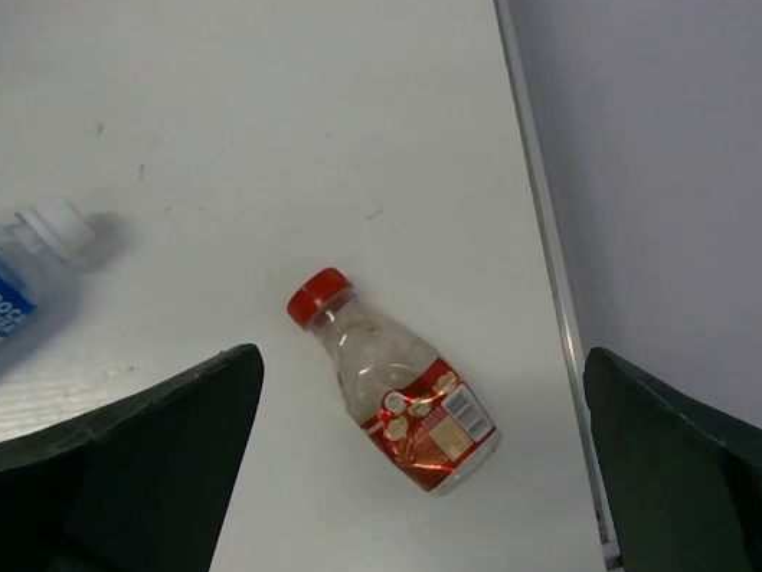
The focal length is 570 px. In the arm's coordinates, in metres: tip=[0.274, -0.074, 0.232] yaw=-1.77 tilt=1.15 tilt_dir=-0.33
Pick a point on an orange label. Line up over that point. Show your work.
Orange label: pixel (431, 424)
Going straight down, the gripper lands at: (344, 401)
Gap right in the picture: about 0.049 m
Gap up in the picture: about -0.012 m
Picture right, in the arm's axes = (cos(yaw), sin(yaw)) = (cos(-1.77), sin(-1.77)) = (-0.198, -0.980)
Picture up, in the arm's axes = (-sin(yaw), cos(yaw)) = (0.980, -0.198)
Move = gap right * picture right + gap up * picture up = 0.049 * (-0.198, -0.980) + (-0.012) * (0.980, -0.198) = (-0.021, -0.046) m
Goal = tip + move = (0.274, -0.074) + (-0.021, -0.046) = (0.253, -0.120) m
Length of the move = sqrt((-0.021)^2 + (-0.046)^2) = 0.051 m
Lined up already (within 0.02 m)? 0.051 >= 0.02, so no
